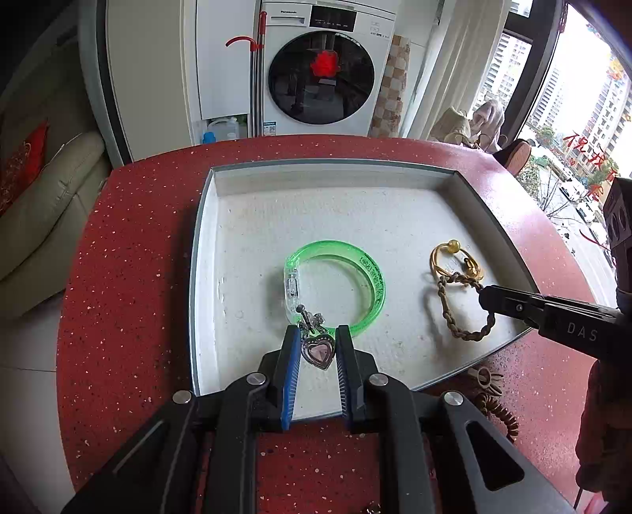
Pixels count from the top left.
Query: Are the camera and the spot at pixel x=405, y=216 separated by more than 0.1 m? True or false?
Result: true
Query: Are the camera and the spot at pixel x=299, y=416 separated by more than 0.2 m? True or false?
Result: false
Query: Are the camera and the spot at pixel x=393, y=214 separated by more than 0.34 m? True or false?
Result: false
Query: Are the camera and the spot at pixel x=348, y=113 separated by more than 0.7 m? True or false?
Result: true
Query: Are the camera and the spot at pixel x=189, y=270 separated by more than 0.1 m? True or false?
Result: true
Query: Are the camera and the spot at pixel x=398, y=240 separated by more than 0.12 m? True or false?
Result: true
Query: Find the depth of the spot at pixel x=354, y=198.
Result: 0.245 m
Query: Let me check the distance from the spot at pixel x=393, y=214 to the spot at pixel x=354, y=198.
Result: 0.044 m
